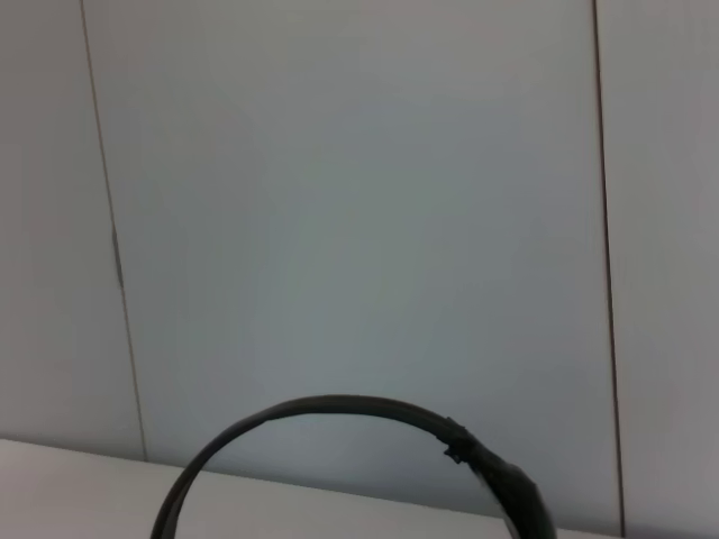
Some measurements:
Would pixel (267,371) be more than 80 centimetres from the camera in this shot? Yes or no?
no
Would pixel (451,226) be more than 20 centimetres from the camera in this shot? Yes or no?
yes
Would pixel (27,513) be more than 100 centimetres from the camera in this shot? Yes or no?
no
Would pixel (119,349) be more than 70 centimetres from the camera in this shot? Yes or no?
no
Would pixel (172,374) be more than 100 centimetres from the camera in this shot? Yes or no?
no
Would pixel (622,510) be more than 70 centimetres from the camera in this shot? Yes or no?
no
